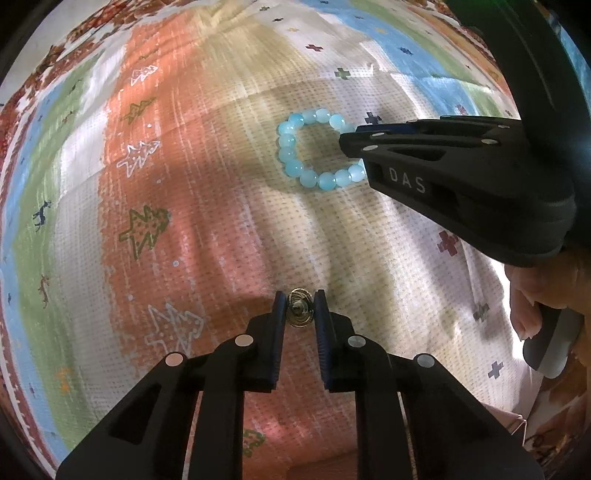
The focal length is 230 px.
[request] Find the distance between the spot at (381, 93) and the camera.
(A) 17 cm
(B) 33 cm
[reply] A
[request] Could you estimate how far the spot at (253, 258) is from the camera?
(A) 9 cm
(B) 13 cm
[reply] B
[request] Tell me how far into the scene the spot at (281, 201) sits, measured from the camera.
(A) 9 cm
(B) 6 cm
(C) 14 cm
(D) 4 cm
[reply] C
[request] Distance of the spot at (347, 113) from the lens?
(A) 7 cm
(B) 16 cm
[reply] B
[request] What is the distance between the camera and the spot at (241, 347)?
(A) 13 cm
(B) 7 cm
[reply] B
